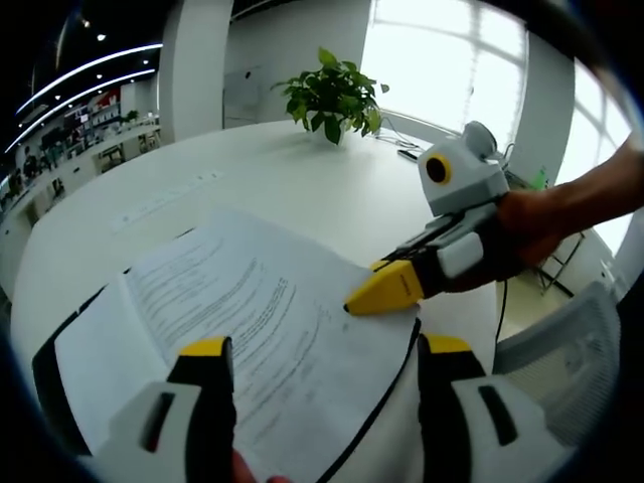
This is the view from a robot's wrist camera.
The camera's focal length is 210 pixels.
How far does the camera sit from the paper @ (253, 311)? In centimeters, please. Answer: Its depth is about 18.3 centimeters.
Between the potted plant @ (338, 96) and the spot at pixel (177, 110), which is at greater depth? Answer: It would be the spot at pixel (177, 110).
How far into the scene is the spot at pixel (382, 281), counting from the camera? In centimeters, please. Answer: 12.6 centimeters.
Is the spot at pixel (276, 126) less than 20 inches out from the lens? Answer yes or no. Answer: no
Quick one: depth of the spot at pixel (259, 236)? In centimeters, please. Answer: It's roughly 27.1 centimeters from the lens.
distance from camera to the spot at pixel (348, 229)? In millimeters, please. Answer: Roughly 317 millimeters.
